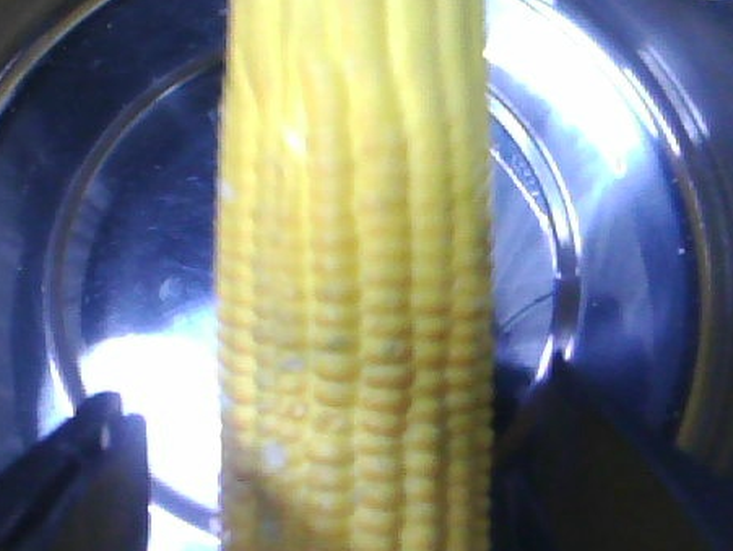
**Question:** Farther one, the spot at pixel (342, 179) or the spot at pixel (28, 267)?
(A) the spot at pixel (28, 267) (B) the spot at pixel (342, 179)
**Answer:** A

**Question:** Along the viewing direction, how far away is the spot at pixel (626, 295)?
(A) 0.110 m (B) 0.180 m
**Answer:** B

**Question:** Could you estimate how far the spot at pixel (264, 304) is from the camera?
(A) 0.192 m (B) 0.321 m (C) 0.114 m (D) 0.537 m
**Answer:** C

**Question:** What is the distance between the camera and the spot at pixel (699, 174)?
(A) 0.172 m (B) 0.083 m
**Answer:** A

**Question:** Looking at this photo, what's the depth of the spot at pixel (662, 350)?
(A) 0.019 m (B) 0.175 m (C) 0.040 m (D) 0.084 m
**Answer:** B

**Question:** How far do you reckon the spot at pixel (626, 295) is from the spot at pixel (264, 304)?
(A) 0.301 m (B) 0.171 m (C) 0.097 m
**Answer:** C

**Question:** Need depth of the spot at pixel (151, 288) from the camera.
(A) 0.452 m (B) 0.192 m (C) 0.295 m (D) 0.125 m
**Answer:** B

